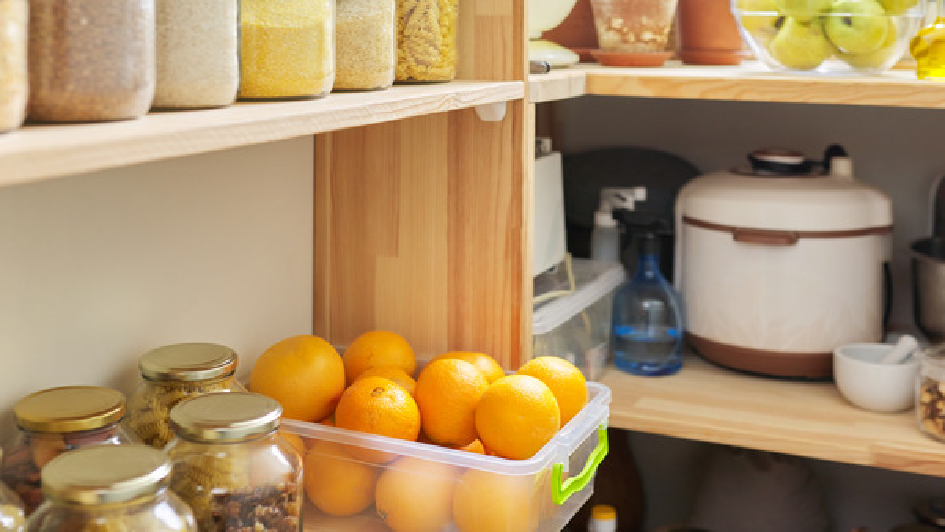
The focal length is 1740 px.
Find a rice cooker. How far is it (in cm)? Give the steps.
Position in the image: (782, 262)
Endpoints: (724, 365), (845, 151)
Apparent size = sqrt((845 - 724)^2 + (365 - 151)^2) = 246 px
True size ≈ 34.3 cm
Distance = focal length * true size / apparent size = 1740 * 34.3 / 246 = 242.6 cm
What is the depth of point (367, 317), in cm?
215.3
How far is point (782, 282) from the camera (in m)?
2.404
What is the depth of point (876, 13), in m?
2.277
